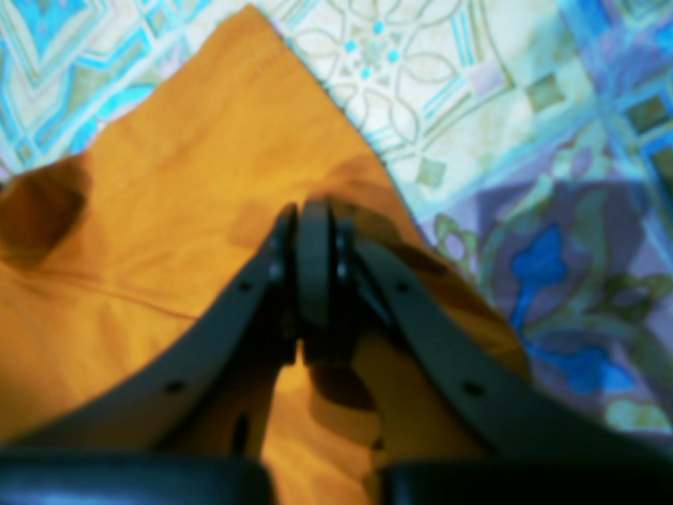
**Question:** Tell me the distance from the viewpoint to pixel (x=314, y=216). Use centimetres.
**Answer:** Approx. 10 cm

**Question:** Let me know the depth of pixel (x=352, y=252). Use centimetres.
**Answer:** Approx. 9 cm

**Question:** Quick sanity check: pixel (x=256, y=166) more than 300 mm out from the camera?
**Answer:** No

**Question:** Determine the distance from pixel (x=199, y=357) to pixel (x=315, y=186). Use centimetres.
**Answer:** Approx. 7 cm

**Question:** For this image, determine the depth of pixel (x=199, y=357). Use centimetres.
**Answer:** Approx. 6 cm

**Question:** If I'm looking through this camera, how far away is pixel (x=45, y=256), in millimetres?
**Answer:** Approx. 139 mm

